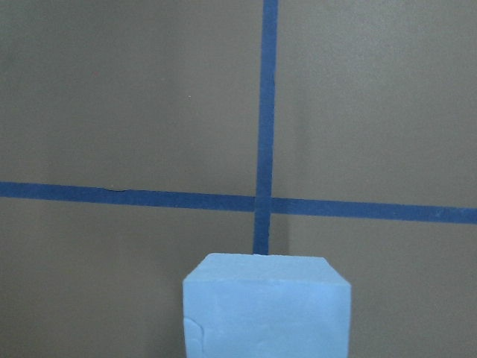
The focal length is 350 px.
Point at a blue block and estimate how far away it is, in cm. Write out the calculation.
Location: (254, 306)
Edge pixels: (183, 305), (350, 305)
Apparent span = 350 − 183 = 167 px
Real span ≈ 6.0 cm
Distance from the camera = focal length × real span / apparent span = 350 × 6.0 / 167 = 12.6 cm
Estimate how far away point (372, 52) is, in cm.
22.3
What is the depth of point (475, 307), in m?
0.209
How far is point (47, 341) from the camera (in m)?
0.216
